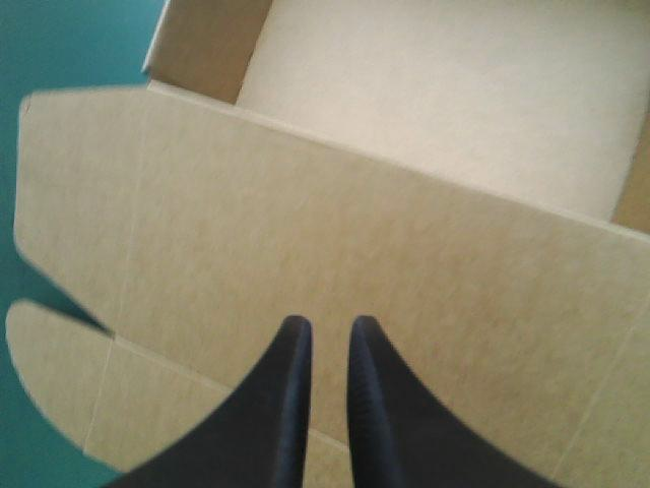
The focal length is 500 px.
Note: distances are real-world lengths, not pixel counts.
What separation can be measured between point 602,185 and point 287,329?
0.28m

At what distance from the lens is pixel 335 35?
37.6 centimetres

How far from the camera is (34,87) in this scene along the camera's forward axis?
422 millimetres

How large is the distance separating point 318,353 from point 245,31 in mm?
244

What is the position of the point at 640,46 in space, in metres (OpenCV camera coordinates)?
(0.203, -0.112, 0.324)

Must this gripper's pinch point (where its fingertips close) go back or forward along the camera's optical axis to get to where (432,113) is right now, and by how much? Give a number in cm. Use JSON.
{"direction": "forward", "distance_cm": 22.8}

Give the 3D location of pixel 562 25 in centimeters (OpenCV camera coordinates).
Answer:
(15.9, -13.0, 33.9)

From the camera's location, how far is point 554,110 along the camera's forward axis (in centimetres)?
33.2

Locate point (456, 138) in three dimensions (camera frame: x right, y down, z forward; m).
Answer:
(0.091, -0.056, 0.344)

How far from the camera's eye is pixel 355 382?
101 millimetres

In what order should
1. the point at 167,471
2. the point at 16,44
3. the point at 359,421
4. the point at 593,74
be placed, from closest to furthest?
the point at 167,471 < the point at 359,421 < the point at 593,74 < the point at 16,44

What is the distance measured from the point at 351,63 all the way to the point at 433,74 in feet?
0.20

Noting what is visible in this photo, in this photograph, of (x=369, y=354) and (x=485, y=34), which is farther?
(x=485, y=34)

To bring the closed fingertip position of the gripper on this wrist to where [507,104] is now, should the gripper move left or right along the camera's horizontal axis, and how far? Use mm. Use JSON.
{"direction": "right", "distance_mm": 122}

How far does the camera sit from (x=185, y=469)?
6.2 centimetres

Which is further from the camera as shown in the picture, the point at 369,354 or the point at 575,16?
the point at 575,16

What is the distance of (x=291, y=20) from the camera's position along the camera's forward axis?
0.39 meters

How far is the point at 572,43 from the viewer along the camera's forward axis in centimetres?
33.5

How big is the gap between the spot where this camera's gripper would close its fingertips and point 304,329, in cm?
1.7

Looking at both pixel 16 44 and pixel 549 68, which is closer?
pixel 549 68

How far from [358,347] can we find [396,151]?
26.4 cm

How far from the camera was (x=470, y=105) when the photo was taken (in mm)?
345

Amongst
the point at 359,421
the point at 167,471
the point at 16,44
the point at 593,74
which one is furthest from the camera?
the point at 16,44

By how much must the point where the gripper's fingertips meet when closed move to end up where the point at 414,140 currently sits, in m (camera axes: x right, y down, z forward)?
(0.062, -0.088, 0.228)

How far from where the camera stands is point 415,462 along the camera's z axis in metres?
0.07

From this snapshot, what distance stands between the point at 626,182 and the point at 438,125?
4.78 inches

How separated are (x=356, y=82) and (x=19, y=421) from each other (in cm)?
36.3
